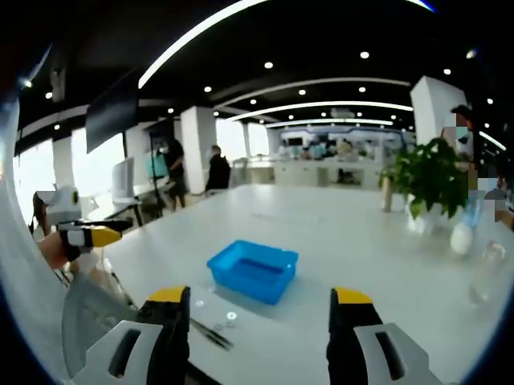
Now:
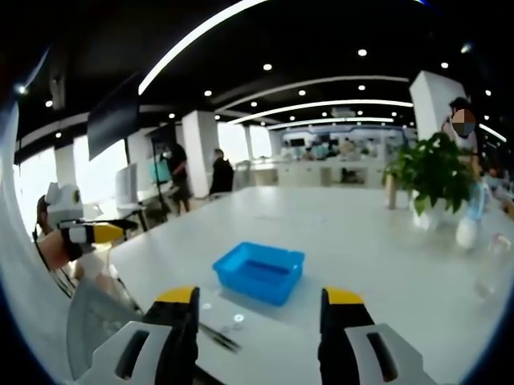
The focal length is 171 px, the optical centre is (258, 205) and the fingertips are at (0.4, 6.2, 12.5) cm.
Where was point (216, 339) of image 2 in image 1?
[210, 337]
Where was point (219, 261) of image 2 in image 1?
[214, 258]
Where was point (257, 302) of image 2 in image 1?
[250, 301]
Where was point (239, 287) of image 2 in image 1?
[233, 285]
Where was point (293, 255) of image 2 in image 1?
[287, 254]
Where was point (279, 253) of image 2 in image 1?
[274, 252]
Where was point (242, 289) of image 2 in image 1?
[236, 287]
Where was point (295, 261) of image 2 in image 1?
[288, 260]
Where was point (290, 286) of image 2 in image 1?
[283, 285]
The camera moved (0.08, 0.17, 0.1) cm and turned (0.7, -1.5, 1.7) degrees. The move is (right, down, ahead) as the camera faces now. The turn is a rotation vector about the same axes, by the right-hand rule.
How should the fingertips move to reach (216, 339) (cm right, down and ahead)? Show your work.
Same point in image 1: (210, 337)
Lens distortion: too large to triangulate
Estimated depth ≈ 21.3 cm
Right of the camera ≈ -7.0 cm
Down from the camera ≈ 22.6 cm
From the fingertips = (right, down, depth) − fingertips = (-7.0, 22.6, 21.3) − (0.4, 6.2, 12.5) = (-7.4, 16.4, 8.8) cm
Between the fingers? no
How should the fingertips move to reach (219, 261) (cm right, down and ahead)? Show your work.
Same point in image 1: (214, 258)
Lens distortion: small
With the camera's turn undone = (214, 258) rotated by (-0.7, 1.5, -1.7) degrees = (220, 261)
Disparity in x = 220 − 219 = 1 px, too small to triangulate
Estimated depth ≈ 36.0 cm
Right of the camera ≈ -8.8 cm
Down from the camera ≈ 12.5 cm
From the fingertips = (right, down, depth) − fingertips = (-8.8, 12.5, 36.0) − (0.4, 6.2, 12.5) = (-9.2, 6.3, 23.5) cm
Between the fingers? no
